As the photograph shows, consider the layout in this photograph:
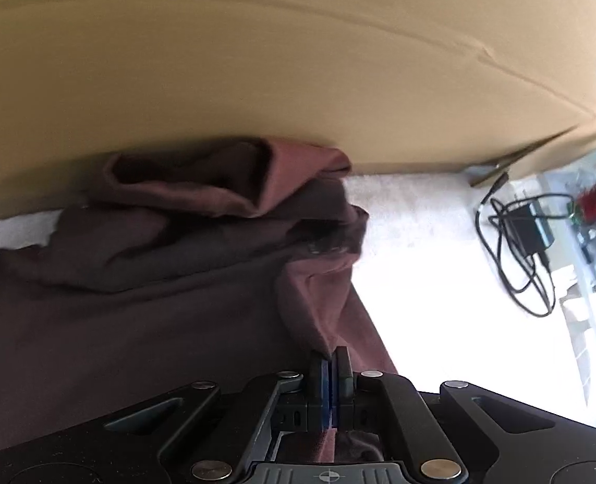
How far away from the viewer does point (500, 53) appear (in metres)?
0.149

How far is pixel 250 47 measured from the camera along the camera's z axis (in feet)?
0.386

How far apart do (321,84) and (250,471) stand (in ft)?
0.470

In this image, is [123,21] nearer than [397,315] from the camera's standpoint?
Yes

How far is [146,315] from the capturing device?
19.3cm

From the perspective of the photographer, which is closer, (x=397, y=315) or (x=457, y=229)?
(x=397, y=315)

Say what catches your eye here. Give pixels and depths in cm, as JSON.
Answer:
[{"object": "maroon sweatshirt", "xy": [112, 306], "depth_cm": 18.5}, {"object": "white bed cover", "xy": [420, 242], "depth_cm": 32.3}, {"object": "big cardboard box", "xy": [257, 56], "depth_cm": 12.4}]

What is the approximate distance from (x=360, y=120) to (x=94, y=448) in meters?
0.191

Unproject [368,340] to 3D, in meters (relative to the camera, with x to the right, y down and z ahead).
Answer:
(0.046, 0.065, 0.253)

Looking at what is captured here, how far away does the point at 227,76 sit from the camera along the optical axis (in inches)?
5.16

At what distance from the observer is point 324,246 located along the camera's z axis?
245mm

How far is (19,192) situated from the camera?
15.6cm

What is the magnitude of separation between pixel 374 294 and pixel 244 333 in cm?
10.7

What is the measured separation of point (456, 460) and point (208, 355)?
169 mm

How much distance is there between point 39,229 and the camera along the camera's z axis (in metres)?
0.187

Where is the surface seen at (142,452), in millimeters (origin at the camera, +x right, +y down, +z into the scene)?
(-31, 40, 64)

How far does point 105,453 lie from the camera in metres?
0.062

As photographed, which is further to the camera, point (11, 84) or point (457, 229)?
point (457, 229)
